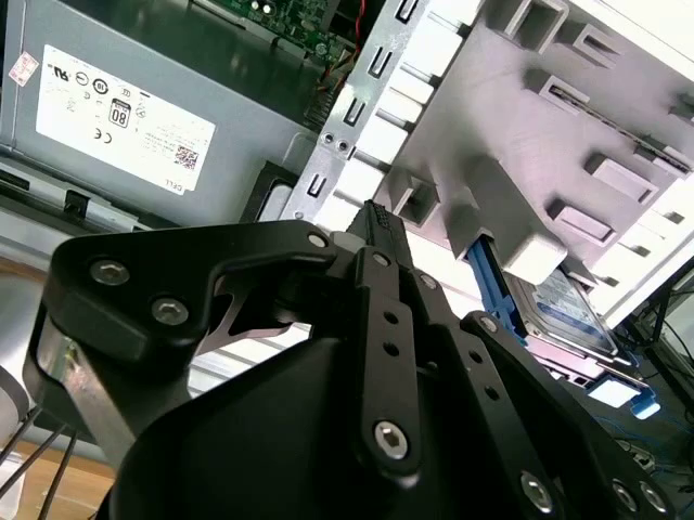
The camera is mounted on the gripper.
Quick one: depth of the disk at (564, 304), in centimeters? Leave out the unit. 31.0
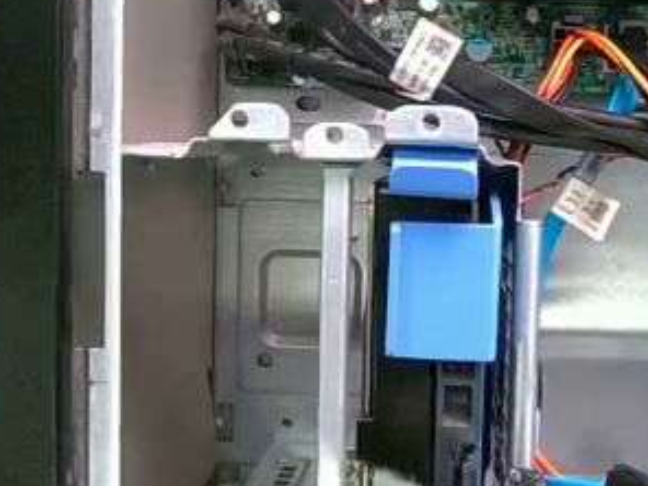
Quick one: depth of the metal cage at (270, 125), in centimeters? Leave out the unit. 16.3
